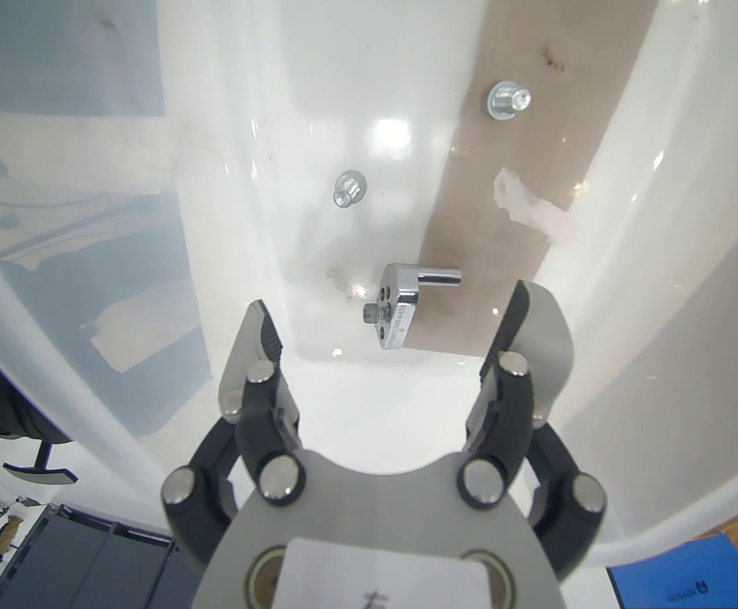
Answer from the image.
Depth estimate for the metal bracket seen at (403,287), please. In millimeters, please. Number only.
126
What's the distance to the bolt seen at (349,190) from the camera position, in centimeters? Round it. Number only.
12
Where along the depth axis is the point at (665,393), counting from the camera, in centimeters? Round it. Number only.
16
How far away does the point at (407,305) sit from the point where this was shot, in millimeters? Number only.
128
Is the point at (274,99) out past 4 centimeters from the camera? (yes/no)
yes
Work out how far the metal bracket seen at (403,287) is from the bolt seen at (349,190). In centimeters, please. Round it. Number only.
5
